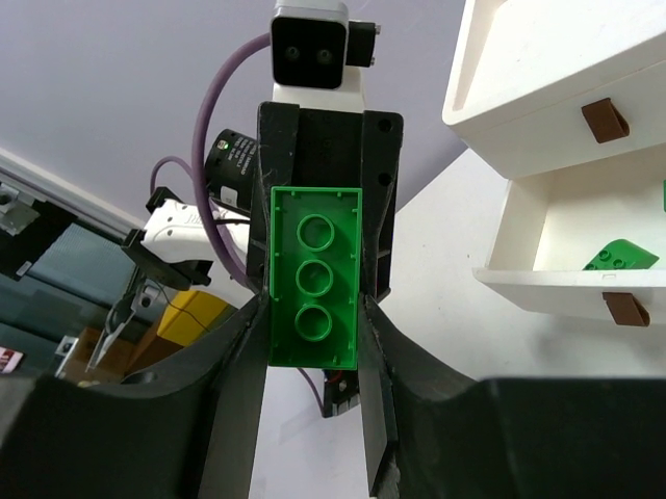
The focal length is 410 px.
Give me the range from the camera to point (436, 248). -> Somewhere near 730 mm.
how far away is point (173, 131) from the camera in this shot -> Roughly 796 mm.
quick q: point (501, 449) farther from cam than point (407, 44)? Answer yes or no. -> no
How far back from the lens is point (9, 359)? -> 3034 mm, roughly.
Less than 300 mm between the lens and point (307, 286)? Answer yes or no. -> yes
Measure how far point (501, 449) and point (407, 44) are from each other. -> I get 798 mm.
Estimate the camera's range to point (245, 195). -> 313 mm.
Judging from the image, how far is point (173, 131) from point (9, 359)? -> About 3250 mm, straight-line.
